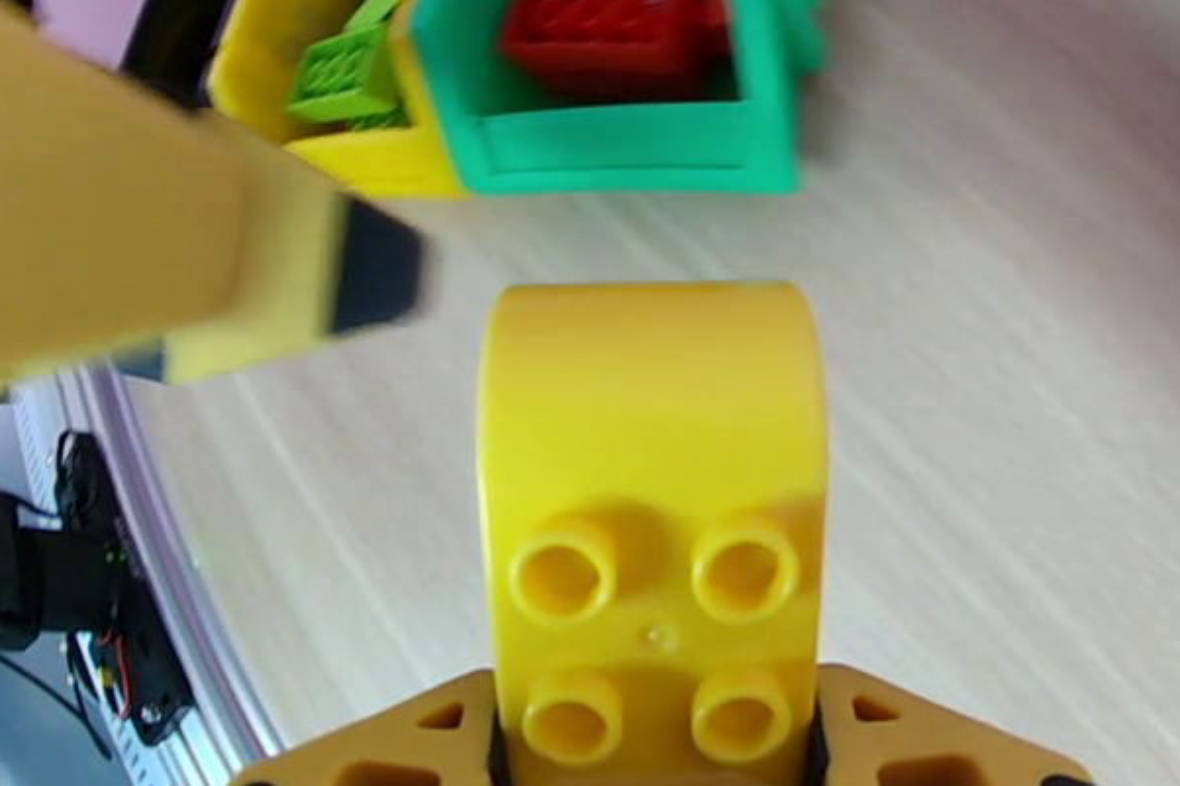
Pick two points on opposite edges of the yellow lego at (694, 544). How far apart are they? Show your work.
Actual span ≈ 3.1 cm
Endpoints: (485, 544), (822, 544)
Apparent span = 822 - 485 = 337 px
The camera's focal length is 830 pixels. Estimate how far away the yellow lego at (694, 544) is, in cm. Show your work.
Depth = focal length · actual span / apparent span = 830 · 3.1 / 337 = 7.6 cm
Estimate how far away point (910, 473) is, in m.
0.234
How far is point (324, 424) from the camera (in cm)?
33.7
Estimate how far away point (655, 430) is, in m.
0.074
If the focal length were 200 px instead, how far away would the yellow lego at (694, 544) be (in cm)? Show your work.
Depth = focal length · actual span / apparent span = 200 · 3.1 / 337 = 1.8 cm
